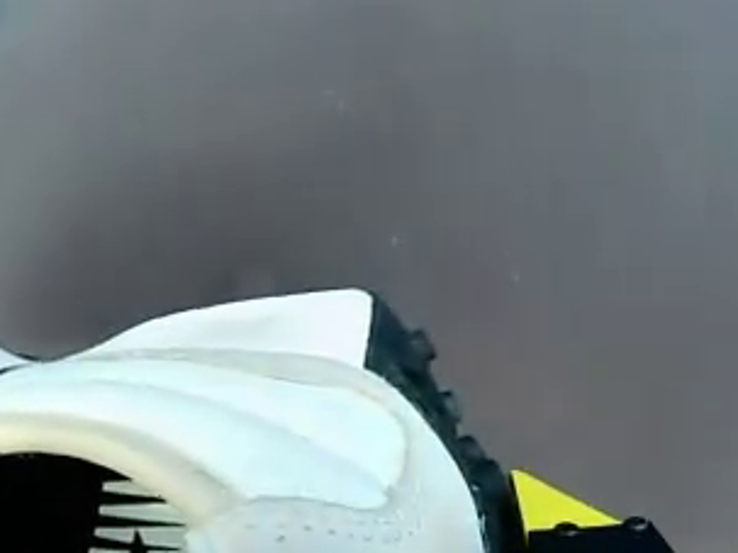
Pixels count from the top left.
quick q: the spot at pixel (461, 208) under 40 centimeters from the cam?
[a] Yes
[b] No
a
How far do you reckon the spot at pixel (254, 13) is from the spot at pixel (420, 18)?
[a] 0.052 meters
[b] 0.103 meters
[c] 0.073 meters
b
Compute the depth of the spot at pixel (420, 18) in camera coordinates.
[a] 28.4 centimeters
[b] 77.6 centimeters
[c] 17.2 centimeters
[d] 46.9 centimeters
a
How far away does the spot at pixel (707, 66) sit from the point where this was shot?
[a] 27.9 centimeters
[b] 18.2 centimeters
a
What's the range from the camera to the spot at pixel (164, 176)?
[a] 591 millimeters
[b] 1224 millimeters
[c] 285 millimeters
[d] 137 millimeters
c
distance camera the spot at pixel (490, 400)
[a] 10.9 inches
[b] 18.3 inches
a
